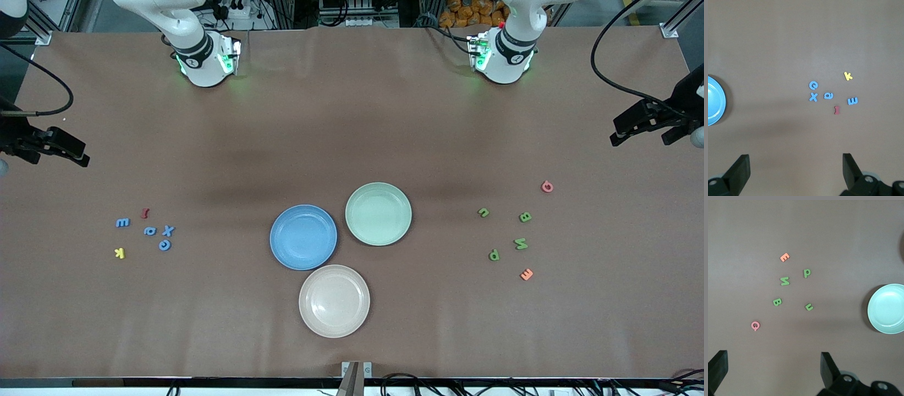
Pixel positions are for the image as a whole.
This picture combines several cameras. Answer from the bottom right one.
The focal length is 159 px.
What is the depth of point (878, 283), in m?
0.628
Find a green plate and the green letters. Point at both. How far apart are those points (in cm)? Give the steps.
Green plate: pixel (891, 308), depth ≈ 63.2 cm
Green letters: pixel (785, 281), depth ≈ 62.2 cm
Gap in the image plane ≈ 44.3 cm
Depth gap = 63.2 - 62.2 = 1.0 cm
Straight-line distance = sqrt(gap in the image plane^2 + depth gap^2) = sqrt(44.3^2 + 1.0^2) = 44.3 cm
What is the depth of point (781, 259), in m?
0.610
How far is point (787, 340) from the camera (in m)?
0.650
